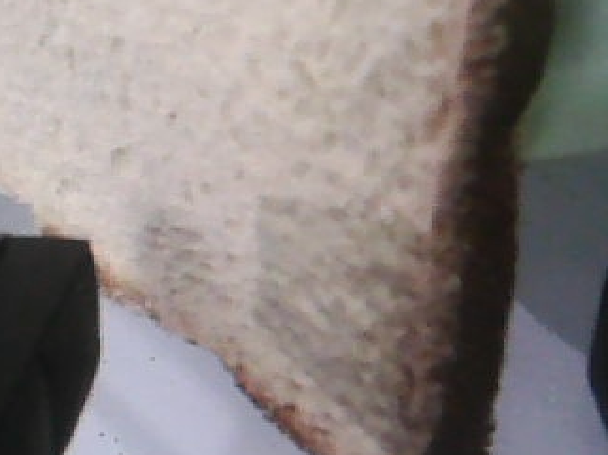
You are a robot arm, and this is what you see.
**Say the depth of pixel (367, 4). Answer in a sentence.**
In camera coordinates, pixel (367, 4) has a depth of 0.108 meters.

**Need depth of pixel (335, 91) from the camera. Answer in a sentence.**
Pixel (335, 91) sits 0.115 meters from the camera.

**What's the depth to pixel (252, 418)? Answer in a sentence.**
From the viewpoint of this photo, pixel (252, 418) is 0.229 meters away.

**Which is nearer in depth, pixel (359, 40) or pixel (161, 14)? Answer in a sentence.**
Of pixel (359, 40) and pixel (161, 14), the one in front from the camera's view is pixel (359, 40).

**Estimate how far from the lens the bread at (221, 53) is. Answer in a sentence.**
The distance between the lens and the bread at (221, 53) is 0.129 meters.

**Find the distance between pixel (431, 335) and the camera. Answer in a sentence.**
The estimated depth of pixel (431, 335) from the camera is 0.115 meters.

